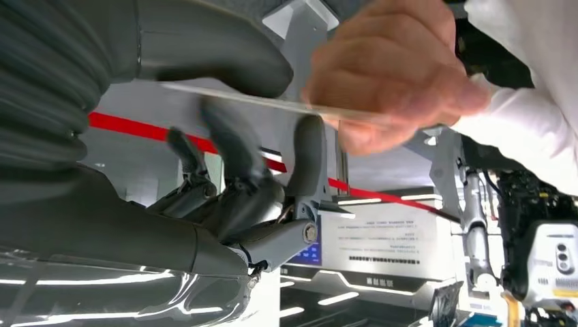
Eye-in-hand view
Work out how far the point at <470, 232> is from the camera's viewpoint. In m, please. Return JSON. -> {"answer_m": 1.580}
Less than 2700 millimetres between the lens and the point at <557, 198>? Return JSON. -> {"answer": true}
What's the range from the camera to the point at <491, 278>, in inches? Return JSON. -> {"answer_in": 58.9}
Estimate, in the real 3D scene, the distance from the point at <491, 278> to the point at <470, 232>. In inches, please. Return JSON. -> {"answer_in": 9.2}
